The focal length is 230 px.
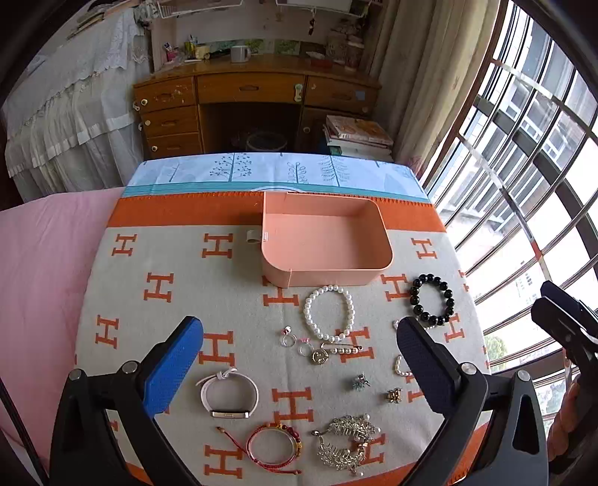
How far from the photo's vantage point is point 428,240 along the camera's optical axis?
37.9 cm

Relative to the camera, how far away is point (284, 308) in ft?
0.943

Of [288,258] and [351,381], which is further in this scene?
[288,258]

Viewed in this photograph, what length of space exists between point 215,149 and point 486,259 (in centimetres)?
141.8

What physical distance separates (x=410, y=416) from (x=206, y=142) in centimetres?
132.5

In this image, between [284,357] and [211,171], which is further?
[211,171]

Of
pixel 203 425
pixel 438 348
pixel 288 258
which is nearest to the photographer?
pixel 438 348

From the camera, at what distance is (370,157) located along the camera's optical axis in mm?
819

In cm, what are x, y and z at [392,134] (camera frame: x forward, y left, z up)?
(84.2, -41.1, 52.0)

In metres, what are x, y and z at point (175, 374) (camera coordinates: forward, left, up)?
(0.076, 0.051, -0.050)

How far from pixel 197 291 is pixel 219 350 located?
8.5cm

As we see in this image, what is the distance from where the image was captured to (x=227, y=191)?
389 millimetres

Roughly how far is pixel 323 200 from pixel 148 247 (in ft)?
0.942

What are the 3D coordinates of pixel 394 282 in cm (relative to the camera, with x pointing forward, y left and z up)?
(32.7, -14.8, -4.3)

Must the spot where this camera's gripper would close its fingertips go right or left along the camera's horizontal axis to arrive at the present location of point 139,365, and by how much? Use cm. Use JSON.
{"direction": "left", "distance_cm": 5.9}

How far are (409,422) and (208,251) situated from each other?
1.216ft

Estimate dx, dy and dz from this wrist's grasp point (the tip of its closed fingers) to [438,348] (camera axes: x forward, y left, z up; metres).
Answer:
(-0.055, -0.058, -0.004)

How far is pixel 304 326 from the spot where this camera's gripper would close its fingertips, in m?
0.158

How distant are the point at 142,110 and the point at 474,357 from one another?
4.841ft

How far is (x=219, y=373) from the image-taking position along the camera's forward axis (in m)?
0.219

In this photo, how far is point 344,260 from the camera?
1.097 feet

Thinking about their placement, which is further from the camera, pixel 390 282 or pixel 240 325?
pixel 390 282

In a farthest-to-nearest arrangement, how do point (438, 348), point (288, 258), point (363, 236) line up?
point (363, 236), point (288, 258), point (438, 348)

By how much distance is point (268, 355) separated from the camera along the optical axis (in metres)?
0.253

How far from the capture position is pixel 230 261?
1.032 ft

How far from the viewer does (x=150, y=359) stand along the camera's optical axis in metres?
0.068

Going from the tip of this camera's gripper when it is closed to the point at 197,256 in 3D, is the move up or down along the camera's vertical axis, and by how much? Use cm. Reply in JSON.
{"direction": "up", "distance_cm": 3.1}
